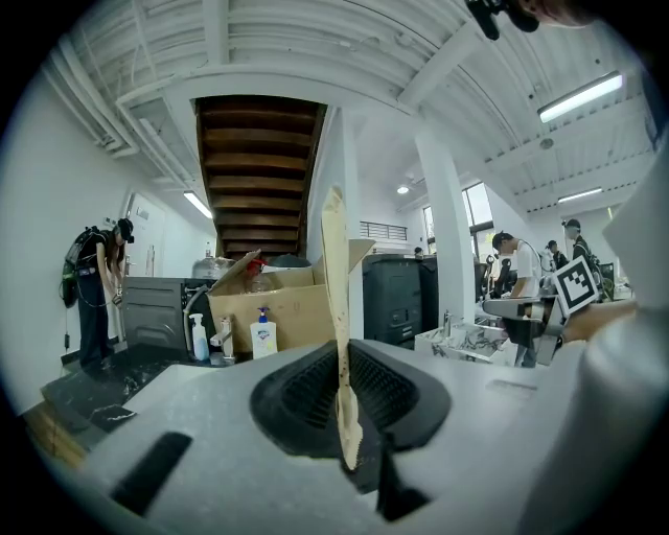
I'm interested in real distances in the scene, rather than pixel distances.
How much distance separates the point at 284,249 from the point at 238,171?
1322 millimetres

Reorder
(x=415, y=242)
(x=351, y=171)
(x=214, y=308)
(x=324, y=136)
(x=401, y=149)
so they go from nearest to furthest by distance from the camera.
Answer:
(x=214, y=308)
(x=351, y=171)
(x=324, y=136)
(x=401, y=149)
(x=415, y=242)

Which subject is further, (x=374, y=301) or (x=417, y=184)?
(x=417, y=184)

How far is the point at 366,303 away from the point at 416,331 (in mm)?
507

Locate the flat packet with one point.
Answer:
(336, 312)

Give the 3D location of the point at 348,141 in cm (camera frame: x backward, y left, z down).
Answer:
(-103.8, -7.6, -96.5)

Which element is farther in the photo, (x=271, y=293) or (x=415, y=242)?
(x=415, y=242)

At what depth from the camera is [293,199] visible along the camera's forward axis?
6.439 ft

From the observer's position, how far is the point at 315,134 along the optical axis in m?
1.317

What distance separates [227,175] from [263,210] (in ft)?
2.146

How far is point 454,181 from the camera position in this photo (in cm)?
111.5

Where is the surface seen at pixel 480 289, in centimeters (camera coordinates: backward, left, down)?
(-169.0, -190.1, 32.8)

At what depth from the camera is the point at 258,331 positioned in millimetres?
489

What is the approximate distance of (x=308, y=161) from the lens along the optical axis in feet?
5.053

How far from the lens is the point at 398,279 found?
3.837ft

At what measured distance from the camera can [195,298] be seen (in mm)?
723

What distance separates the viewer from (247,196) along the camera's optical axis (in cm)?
176.3

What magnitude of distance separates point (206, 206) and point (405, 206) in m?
6.672
